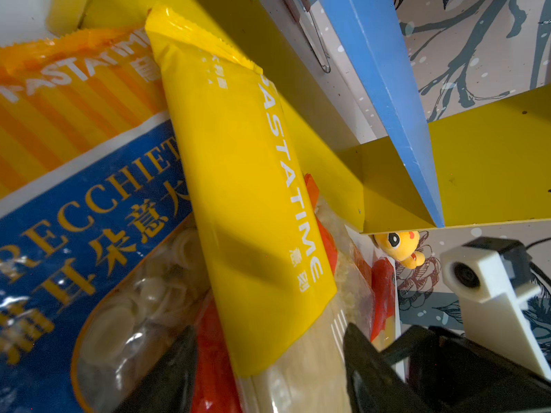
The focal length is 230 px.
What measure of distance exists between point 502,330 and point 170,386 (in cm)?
22.7

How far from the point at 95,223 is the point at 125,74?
72mm

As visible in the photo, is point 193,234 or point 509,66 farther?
point 509,66

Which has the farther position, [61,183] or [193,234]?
[193,234]

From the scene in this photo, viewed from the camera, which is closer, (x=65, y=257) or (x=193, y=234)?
(x=65, y=257)

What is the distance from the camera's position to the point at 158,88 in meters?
0.12

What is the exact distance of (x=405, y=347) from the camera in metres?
0.20

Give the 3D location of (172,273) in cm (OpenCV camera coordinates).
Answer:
(-5.2, 3.2, 11.7)

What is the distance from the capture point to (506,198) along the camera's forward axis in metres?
0.36

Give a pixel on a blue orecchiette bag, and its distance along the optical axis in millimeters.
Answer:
(47,232), 85 millimeters

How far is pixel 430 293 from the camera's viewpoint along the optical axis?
676 millimetres

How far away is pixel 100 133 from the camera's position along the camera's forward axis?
0.10 metres

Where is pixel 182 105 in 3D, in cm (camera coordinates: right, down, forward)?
(-4.6, -4.7, 11.2)

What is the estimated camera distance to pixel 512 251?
170 millimetres

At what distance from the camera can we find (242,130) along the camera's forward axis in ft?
0.43

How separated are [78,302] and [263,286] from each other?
0.08 m

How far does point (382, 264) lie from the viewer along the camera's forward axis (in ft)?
1.44
